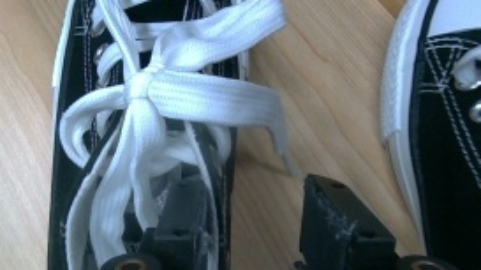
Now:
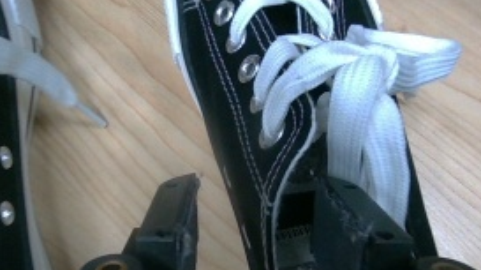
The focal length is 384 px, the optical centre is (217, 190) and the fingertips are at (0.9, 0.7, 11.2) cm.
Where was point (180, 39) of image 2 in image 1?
[408, 119]
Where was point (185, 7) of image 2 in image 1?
[423, 89]
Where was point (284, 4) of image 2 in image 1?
out of view
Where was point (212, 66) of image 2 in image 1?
[463, 162]
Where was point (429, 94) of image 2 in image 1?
out of view
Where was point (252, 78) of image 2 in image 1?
out of view
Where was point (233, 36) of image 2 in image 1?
out of view
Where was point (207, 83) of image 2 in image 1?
[447, 176]
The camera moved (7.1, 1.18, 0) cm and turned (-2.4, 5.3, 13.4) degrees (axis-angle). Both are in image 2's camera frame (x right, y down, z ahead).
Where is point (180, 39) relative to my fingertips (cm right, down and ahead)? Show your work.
Match in image 1: (408, 119)
Lens distortion: small
With the camera's turn undone = (408, 119) rotated by (2.4, -5.3, -13.4) degrees = (345, 68)
Disparity in x = 345 - 180 = 165 px
Pixels from centre = 345 - 217 = 128 px
Depth = (focal length × move right - pixels from centre × move ahead) / disparity = (384 × 7.1 - 128 × 0) / 165 = (2726.4 - 0) / 165 = 2726.4 / 165 = 16.5 cm
Right of the camera = (x - centre x) × depth / focal length = (180 - 217) × 16.5 / 384 = -1.6 cm
Down from the camera = (y - centre y) × depth / focal length = (39 - 190) × 16.5 / 384 = -6.5 cm
Offset = (right, down, depth) - fingertips = (-1.6, -6.5, 16.5) - (0.9, 0.7, 11.2) = (-2.5, -7.2, 5.3) cm
Would closing now pinch that exact spot? no
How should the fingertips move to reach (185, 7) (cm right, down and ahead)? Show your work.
Match in image 1: (423, 89)
Lens distortion: small
With the camera's turn undone = (423, 89) rotated by (2.4, -5.3, -13.4) degrees = (353, 36)
Disparity in x = 353 - 185 = 168 px
Pixels from centre = 353 - 217 = 136 px
Depth = (focal length × move right - pixels from centre × move ahead) / disparity = (384 × 7.1 - 136 × 0) / 168 = (2726.4 - 0) / 168 = 2726.4 / 168 = 16.2 cm
Right of the camera = (x - centre x) × depth / focal length = (185 - 217) × 16.2 / 384 = -1.3 cm
Down from the camera = (y - centre y) × depth / focal length = (7 - 190) × 16.2 / 384 = -7.7 cm
Offset = (right, down, depth) - fingertips = (-1.3, -7.7, 16.2) - (0.9, 0.7, 11.2) = (-2.2, -8.4, 5.0) cm
Would closing now pinch that exact spot? no
